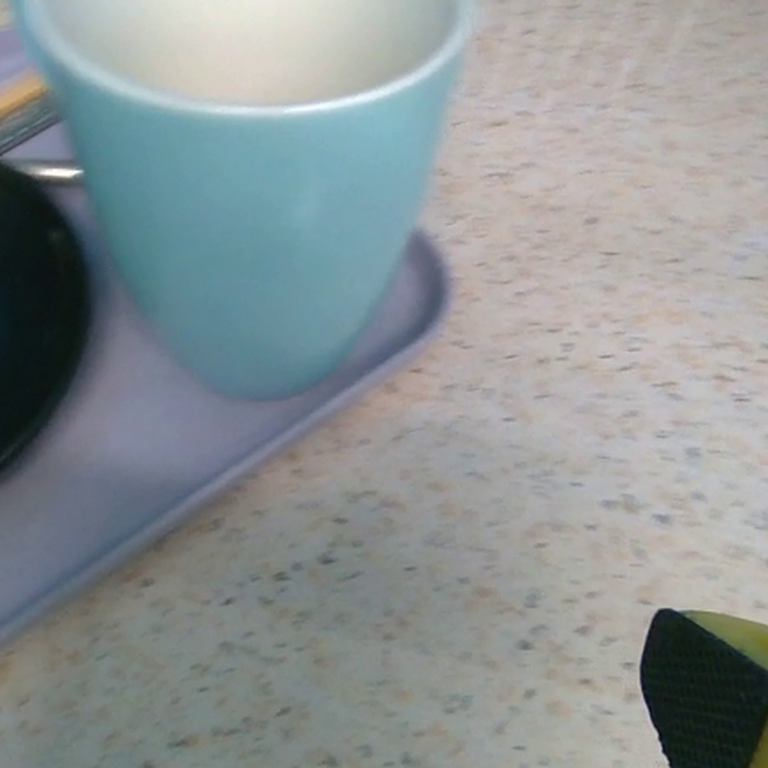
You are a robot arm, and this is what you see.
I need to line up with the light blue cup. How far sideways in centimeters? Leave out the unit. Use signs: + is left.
+1.0

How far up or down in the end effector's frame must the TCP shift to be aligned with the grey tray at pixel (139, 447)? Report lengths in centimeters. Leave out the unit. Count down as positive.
+2.5

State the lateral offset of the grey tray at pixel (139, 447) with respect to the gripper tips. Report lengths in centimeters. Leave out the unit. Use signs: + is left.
+4.8

